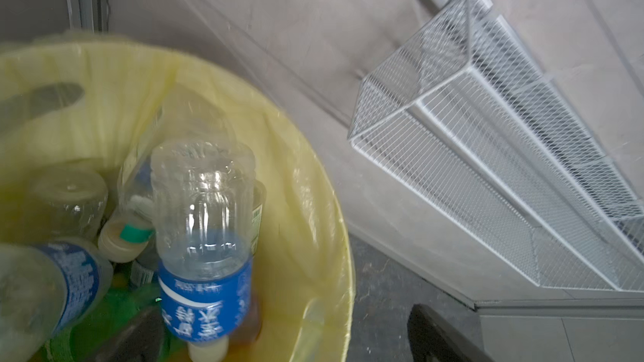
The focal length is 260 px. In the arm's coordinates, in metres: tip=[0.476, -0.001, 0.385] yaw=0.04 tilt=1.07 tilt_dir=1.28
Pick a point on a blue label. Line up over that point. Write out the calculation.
Blue label: at (73, 259)
Where the gripper would land: (214, 329)
Offset right in the picture ≈ -0.085 m
Offset up in the picture ≈ 0.039 m
Picture right, in the arm's axes = (cos(yaw), sin(yaw)) = (cos(0.04), sin(0.04)) = (0.999, 0.040)
Picture up, in the arm's axes = (-sin(yaw), cos(yaw)) = (-0.040, 0.999)
Move = offset right * picture right + offset up * picture up = -0.085 * (0.999, 0.040) + 0.039 * (-0.040, 0.999) = (-0.086, 0.036) m
New position = tip + move = (0.476, -0.001) + (-0.086, 0.036) = (0.390, 0.035) m
Distance to move = sqrt((-0.086)^2 + 0.036^2) = 0.093 m
Lined up before moving (within 0.02 m)? 0.093 >= 0.02, so no
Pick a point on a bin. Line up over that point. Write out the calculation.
Bin: at (53, 101)
Where the gripper would land: (214, 329)
Offset right in the picture ≈ -0.124 m
Offset up in the picture ≈ 0.127 m
Picture right, in the arm's axes = (cos(yaw), sin(yaw)) = (cos(0.04), sin(0.04)) = (0.999, 0.040)
Picture up, in the arm's axes = (-sin(yaw), cos(yaw)) = (-0.040, 0.999)
Move = offset right * picture right + offset up * picture up = -0.124 * (0.999, 0.040) + 0.127 * (-0.040, 0.999) = (-0.129, 0.122) m
New position = tip + move = (0.476, -0.001) + (-0.129, 0.122) = (0.347, 0.121) m
Distance to move = sqrt((-0.129)^2 + 0.122^2) = 0.178 m
Lined up before moving (within 0.02 m)? 0.178 >= 0.02, so no
